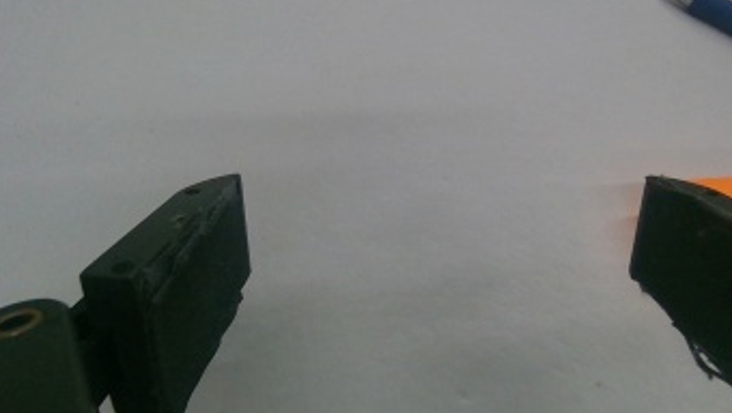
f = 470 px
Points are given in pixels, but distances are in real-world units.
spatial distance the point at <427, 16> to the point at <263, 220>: 4.5 inches
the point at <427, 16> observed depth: 7.4 inches
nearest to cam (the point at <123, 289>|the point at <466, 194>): the point at <123, 289>
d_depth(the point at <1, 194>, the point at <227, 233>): 1.7 inches
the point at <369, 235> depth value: 5.2 inches
